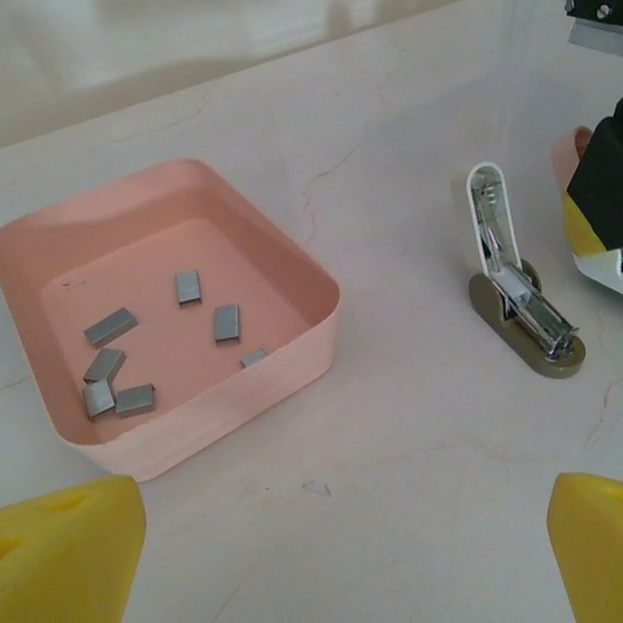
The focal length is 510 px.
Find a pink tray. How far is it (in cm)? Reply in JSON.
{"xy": [100, 252], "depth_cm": 32.5}
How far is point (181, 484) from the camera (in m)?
0.218
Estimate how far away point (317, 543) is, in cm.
19.7
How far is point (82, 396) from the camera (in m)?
0.249
